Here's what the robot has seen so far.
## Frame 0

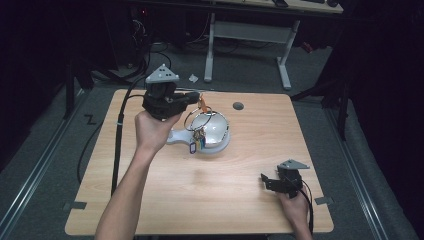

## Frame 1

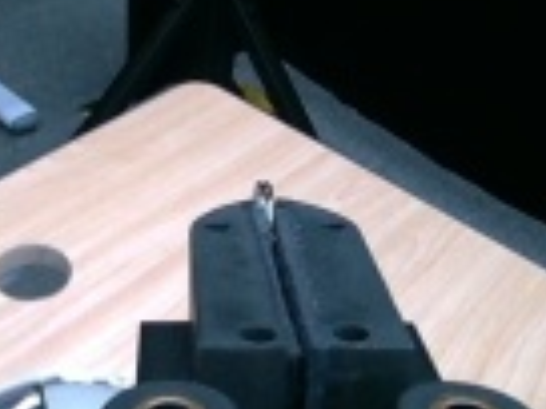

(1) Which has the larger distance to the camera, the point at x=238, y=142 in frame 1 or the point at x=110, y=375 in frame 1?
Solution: The point at x=238, y=142 in frame 1.
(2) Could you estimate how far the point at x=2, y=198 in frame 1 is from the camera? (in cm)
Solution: Approximately 57.9cm.
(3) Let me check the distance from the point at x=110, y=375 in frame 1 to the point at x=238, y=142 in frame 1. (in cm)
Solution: Approximately 24.4cm.
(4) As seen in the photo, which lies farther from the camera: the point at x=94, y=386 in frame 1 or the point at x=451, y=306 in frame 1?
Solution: The point at x=451, y=306 in frame 1.
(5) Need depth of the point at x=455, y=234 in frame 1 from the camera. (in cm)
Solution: Approximately 62.3cm.
